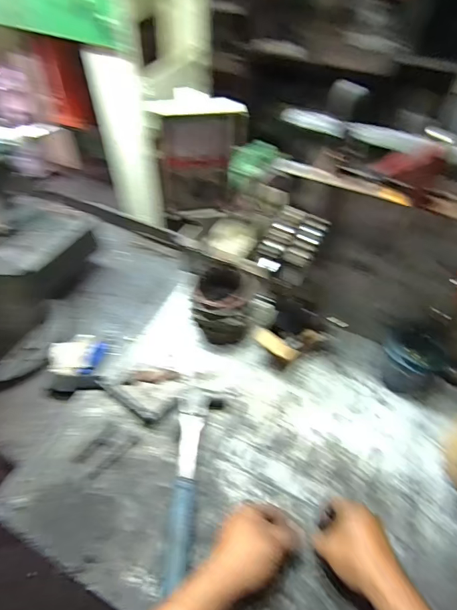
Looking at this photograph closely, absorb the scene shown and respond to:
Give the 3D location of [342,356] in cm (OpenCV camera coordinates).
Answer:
(22.2, 10.0, 75.9)

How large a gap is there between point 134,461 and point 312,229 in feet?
1.543

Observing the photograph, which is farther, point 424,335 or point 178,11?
point 178,11

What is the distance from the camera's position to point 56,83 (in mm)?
1140

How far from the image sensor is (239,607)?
1.673 ft

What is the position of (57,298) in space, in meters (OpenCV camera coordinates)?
(-0.377, -0.013, 0.848)

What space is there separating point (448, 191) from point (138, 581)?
659 millimetres

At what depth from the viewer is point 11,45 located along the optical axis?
1.240 metres

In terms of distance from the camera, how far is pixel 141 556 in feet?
1.812

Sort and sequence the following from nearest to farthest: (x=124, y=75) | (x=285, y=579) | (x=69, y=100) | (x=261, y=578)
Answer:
(x=261, y=578), (x=285, y=579), (x=124, y=75), (x=69, y=100)

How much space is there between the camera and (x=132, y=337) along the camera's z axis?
0.788 metres

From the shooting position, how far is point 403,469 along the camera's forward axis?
2.039 feet

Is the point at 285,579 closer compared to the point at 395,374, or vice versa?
the point at 285,579

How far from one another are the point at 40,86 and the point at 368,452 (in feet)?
4.330

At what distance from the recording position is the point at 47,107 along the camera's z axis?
1208mm

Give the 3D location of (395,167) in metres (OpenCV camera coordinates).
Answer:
(0.213, -0.175, 0.500)

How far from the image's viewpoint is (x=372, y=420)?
680mm

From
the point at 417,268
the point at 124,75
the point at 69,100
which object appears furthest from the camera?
the point at 69,100

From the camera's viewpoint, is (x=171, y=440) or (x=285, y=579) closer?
(x=285, y=579)

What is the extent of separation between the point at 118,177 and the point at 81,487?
2.590 ft

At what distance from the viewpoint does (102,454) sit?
0.632m

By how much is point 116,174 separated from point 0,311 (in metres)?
0.532

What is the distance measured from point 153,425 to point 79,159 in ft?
4.411
